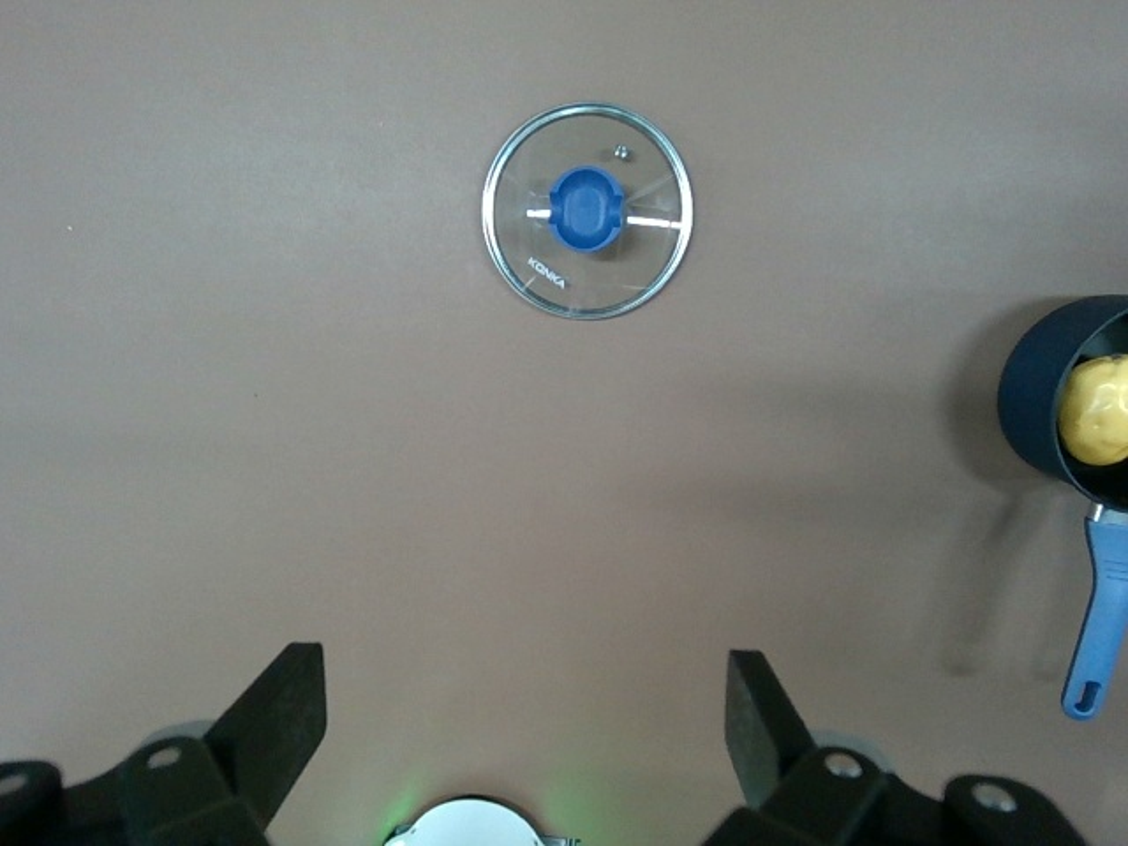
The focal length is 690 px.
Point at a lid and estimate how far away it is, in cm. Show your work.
Location: (586, 212)
Edges: (587, 103), (587, 318)
Apparent span = 318 - 103 = 215 px
Physical span: about 17.2 cm
Depth = focal length * physical span / apparent span = 690 * 17.2 / 215 = 55.2 cm
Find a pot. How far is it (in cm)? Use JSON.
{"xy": [1040, 415], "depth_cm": 52.2}
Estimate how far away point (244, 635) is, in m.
0.66
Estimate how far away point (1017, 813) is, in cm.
9.3
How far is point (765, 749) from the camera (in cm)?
12.1
